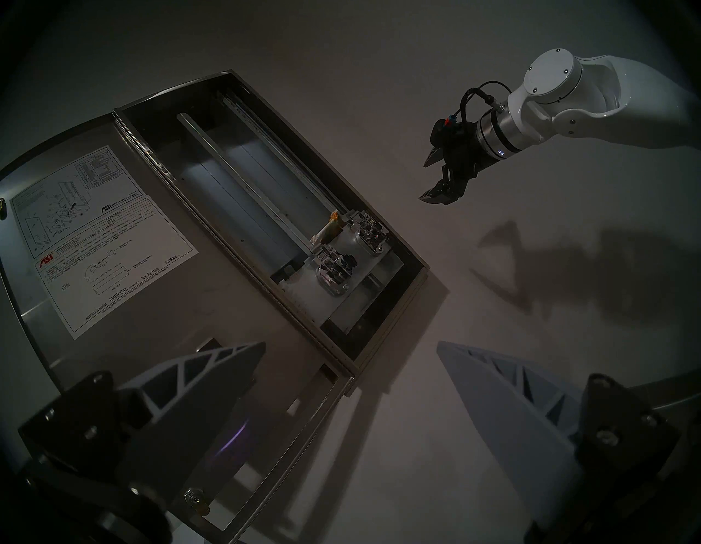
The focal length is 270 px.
**Question:** What's the depth of point 193,84 in this frame, in millimeters? Number only.
**Answer:** 493

**Question:** Find the distance between point 427,355 and the camera. [millimeters] Number only.
**Answer:** 562

**Question:** Give me the range from the camera to point 478,63. [millimeters] Number only.
**Answer:** 532

**Question:** Out of point 553,356 and point 276,461, which is closer in?
**Answer:** point 276,461

**Question:** How far does point 149,231 lie from the point of view of this shot, in millimeters? Number only.
**Answer:** 372

**Question:** Is point 249,133 out past 400 millimeters from the camera? True or false?
**Answer:** true

